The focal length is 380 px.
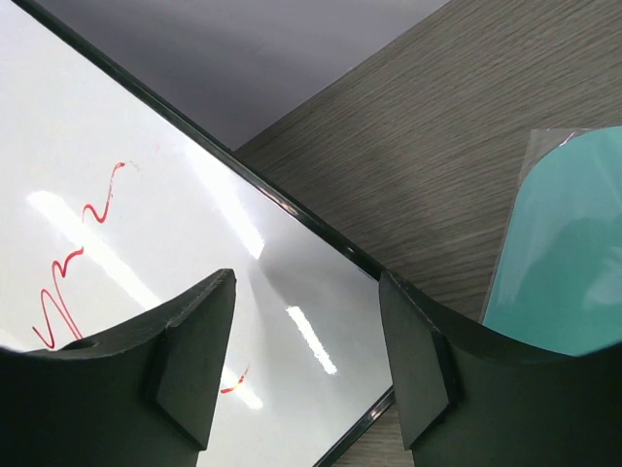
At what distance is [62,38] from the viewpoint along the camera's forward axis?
0.166m

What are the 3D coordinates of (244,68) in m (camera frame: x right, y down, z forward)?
(-0.047, -0.114, 0.263)

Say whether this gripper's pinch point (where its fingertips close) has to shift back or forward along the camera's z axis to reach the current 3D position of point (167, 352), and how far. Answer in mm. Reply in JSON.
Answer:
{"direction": "back", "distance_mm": 67}

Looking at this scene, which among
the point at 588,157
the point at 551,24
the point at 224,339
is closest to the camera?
the point at 224,339

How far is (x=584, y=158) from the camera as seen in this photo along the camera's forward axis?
0.155 meters

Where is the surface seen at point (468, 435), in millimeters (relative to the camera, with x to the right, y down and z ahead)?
(29, 37, 69)

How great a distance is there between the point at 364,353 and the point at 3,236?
194mm

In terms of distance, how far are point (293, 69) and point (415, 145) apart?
0.355ft

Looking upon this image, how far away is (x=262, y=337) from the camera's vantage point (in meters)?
0.169

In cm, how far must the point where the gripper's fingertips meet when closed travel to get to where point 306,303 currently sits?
1.6

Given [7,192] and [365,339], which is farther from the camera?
[7,192]

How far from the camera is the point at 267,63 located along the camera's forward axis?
259 mm

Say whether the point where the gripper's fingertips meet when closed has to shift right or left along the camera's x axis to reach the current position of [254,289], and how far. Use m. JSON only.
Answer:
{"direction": "left", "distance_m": 0.023}

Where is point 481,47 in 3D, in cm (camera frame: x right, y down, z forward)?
(9.0, -9.8, 20.0)

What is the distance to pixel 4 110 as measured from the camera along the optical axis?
7.13 inches

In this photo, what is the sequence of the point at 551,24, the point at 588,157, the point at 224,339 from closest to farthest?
the point at 224,339 → the point at 588,157 → the point at 551,24

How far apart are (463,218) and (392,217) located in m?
0.041

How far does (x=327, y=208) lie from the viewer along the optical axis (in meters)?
0.252

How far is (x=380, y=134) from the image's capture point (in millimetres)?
234

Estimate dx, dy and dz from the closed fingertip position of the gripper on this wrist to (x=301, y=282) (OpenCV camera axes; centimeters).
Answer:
(-0.2, 0.3, 1.0)

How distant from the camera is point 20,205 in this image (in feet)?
0.624

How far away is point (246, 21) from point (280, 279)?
167 mm

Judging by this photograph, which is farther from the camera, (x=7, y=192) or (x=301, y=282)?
(x=7, y=192)

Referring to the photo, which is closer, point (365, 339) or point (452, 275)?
point (365, 339)

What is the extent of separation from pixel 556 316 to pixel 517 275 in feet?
0.071

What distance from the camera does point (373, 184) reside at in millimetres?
229
